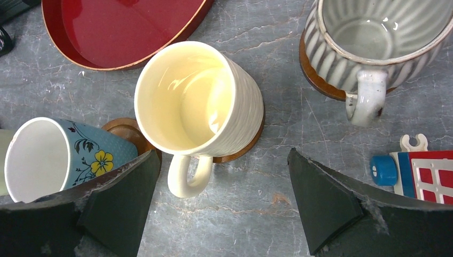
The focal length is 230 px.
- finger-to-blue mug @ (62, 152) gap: 19.7 centimeters.
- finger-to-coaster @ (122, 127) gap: 20.4 centimeters.
